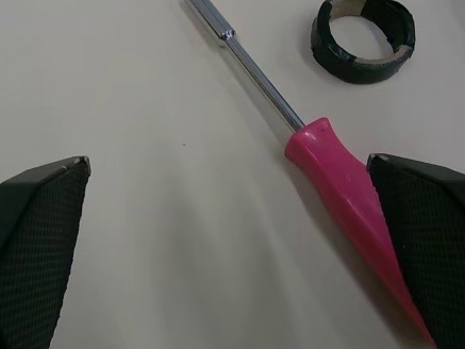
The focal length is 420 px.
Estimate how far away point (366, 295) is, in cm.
14.2
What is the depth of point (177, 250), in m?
0.16
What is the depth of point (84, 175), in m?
0.10
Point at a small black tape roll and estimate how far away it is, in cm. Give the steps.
Position in the image: (375, 7)
Endpoints: (312, 31), (414, 44)
Apparent size = √((414 − 312)² + (44 − 31)²) = 103 px
Physical size ≈ 4.3 cm
Distance = focal length × physical size ÷ apparent size = 420 × 4.3 ÷ 103 = 17.5 cm
